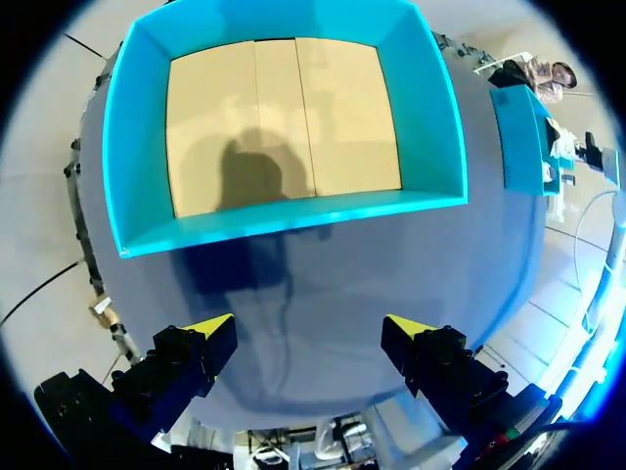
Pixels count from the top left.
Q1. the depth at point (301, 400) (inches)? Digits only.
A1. 16.5

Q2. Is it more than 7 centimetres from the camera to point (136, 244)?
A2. yes

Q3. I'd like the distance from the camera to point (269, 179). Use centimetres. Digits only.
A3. 27.5

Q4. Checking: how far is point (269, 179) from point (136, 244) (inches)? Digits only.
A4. 7.5

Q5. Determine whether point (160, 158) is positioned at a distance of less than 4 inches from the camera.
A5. no

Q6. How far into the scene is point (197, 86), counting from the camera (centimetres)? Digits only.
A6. 21.0

